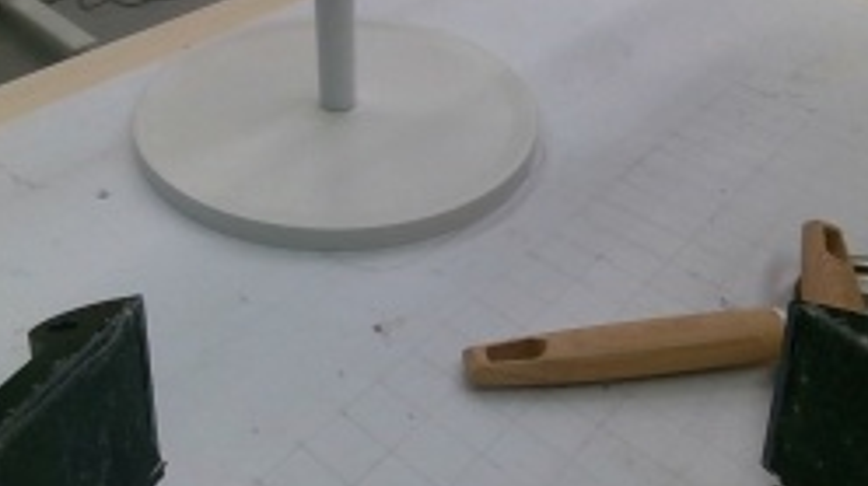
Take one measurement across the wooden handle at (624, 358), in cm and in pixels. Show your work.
Real size ≈ 2.0 cm
Edges: (621, 323), (627, 378)
Size in pixels = √((627 - 621)² + (378 - 323)²) = 55 px
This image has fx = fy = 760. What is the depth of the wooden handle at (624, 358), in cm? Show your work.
Distance from the camera = focal length × real size / size in pixels = 760 × 2.0 / 55 = 27.6 cm
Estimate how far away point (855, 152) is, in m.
0.402
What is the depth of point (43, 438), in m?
0.071
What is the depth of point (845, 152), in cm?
40.2
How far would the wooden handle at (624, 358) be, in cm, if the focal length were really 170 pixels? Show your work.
Distance from the camera = focal length × real size / size in pixels = 170 × 2.0 / 55 = 6.2 cm
